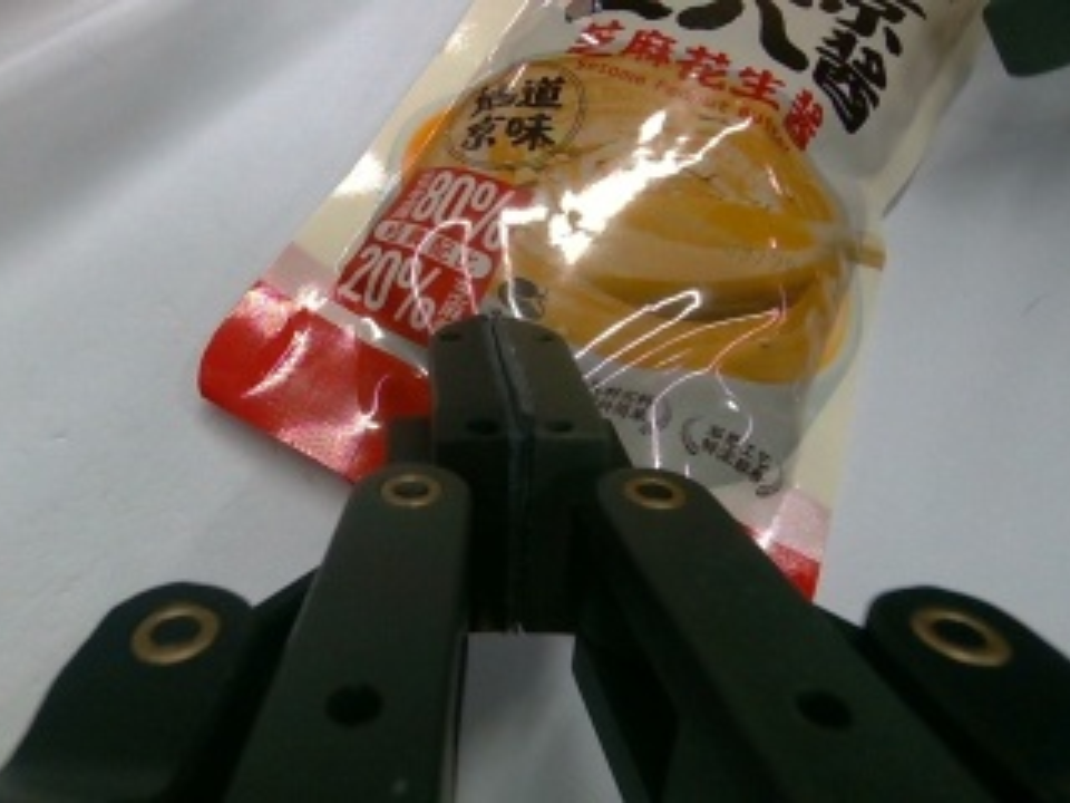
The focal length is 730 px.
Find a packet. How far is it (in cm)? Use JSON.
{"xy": [630, 175], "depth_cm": 11.1}
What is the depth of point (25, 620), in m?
0.10
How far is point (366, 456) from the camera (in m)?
0.10
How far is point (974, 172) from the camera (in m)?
0.15
